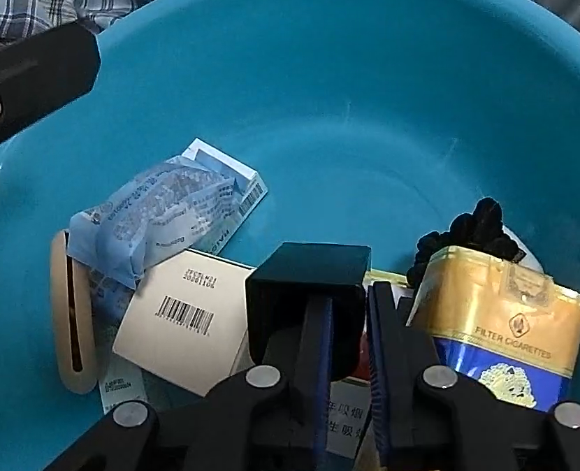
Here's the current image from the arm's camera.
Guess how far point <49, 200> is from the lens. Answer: I'd say 229 mm.
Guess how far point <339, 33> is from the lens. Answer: I'd say 229 mm.
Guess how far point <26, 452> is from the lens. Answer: I'd say 157 mm.
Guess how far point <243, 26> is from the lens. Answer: I'd say 237 mm.
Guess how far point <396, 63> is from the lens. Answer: I'd say 226 mm.
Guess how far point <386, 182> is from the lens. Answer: I'd say 244 mm.
